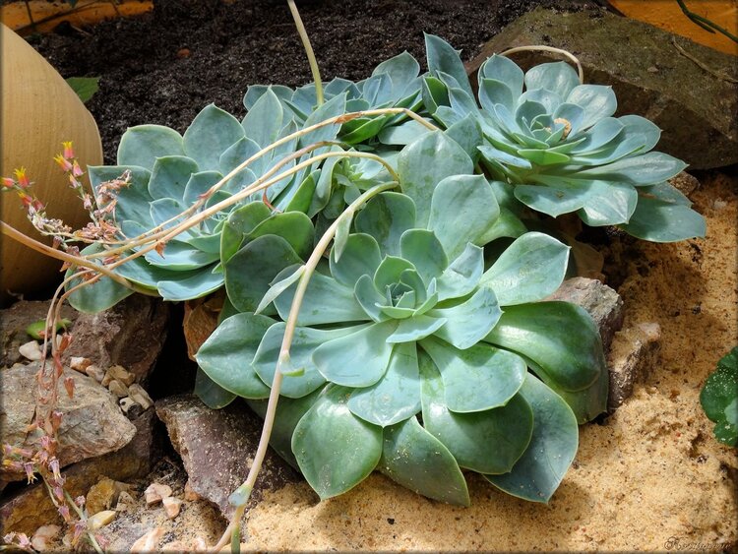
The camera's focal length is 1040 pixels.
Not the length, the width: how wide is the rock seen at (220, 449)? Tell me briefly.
The rock seen at (220, 449) is approximately 0.051 m in width.
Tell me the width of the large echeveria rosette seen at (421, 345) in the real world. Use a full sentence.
The large echeveria rosette seen at (421, 345) is roughly 0.195 m across.
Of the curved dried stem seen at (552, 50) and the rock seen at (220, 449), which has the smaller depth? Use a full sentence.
Between the rock seen at (220, 449) and the curved dried stem seen at (552, 50), the nearer to the camera turns out to be the rock.
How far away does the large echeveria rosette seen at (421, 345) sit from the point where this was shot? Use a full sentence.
Relative to the camera, the large echeveria rosette seen at (421, 345) sits at a depth of 0.548 m.
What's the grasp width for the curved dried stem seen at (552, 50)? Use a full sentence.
The breadth of the curved dried stem seen at (552, 50) is about 0.003 m.
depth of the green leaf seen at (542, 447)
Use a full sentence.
The green leaf seen at (542, 447) sits 0.512 m from the camera.
